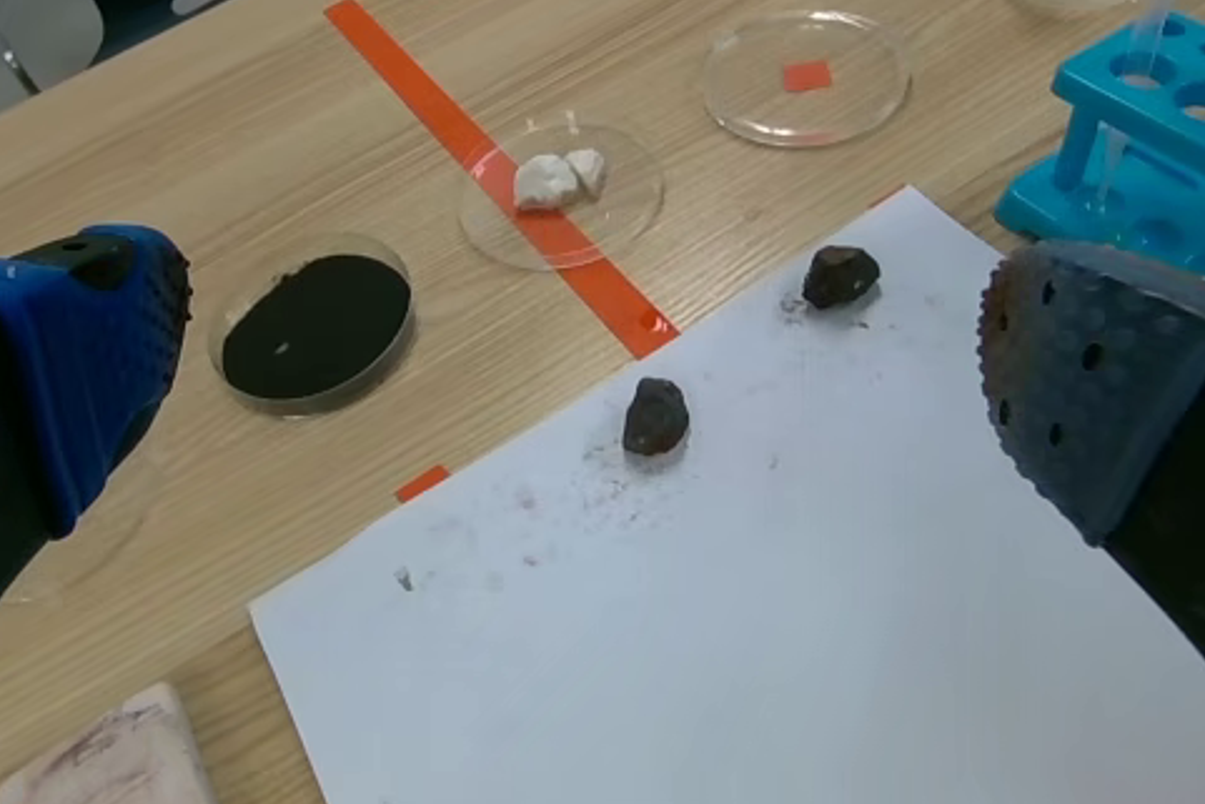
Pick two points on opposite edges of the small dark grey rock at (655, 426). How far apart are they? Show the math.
Real size ≈ 2.6 cm
Edge pixels: (655, 379), (655, 454)
Size in the image = 454 - 379 = 75 px
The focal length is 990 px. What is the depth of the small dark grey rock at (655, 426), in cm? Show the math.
Distance = focal length · real size / size in the image = 990 · 2.6 / 75 = 34.3 cm
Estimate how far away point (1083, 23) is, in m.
0.444
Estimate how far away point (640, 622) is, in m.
0.307
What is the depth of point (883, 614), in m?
0.293
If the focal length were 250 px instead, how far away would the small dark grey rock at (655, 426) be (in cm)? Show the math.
Distance = focal length · real size / size in the image = 250 · 2.6 / 75 = 8.7 cm
